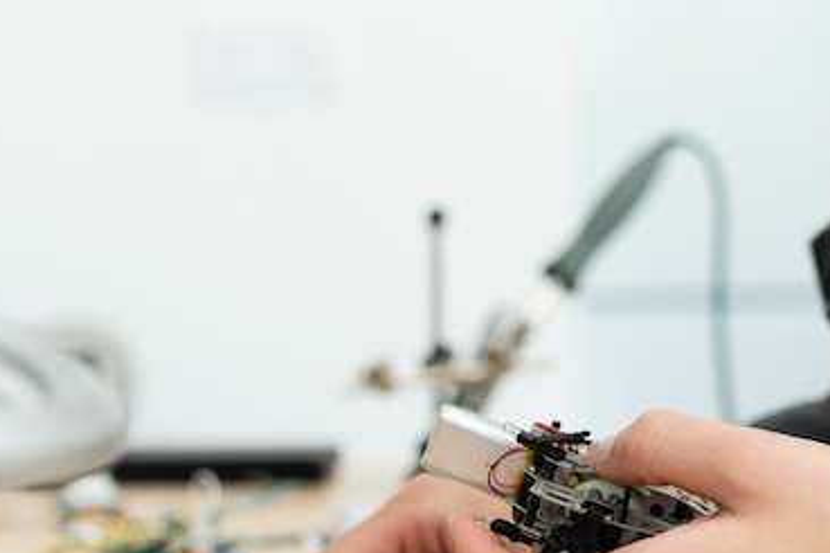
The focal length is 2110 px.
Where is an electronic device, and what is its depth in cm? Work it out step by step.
Pixel: (547, 504)
Opposite edges: (426, 448), (664, 531)
Span in pixels = √((664 − 426)² + (531 − 448)²) = 252 px
True span ≈ 6.8 cm
Distance from the camera = focal length × true span / span in pixels = 2110 × 6.8 / 252 = 56.9 cm
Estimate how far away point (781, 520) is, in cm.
54.0
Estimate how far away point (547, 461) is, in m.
0.570
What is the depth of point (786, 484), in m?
0.542
